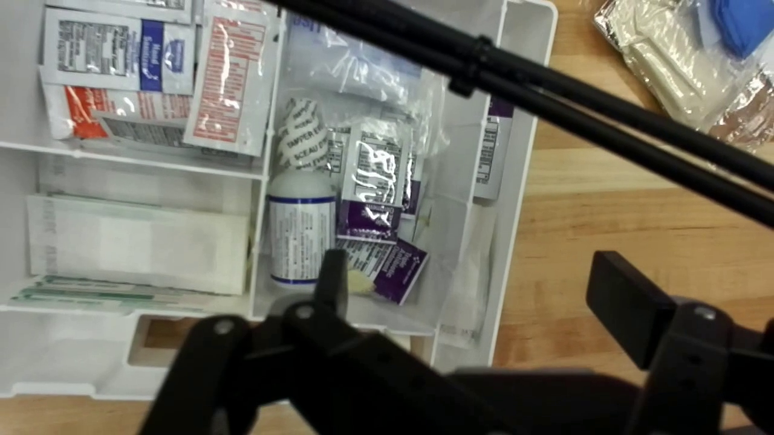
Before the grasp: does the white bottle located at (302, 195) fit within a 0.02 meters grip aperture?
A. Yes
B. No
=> B
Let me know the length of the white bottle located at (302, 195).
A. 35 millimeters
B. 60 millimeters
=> B
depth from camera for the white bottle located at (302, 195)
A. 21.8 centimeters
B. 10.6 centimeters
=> A
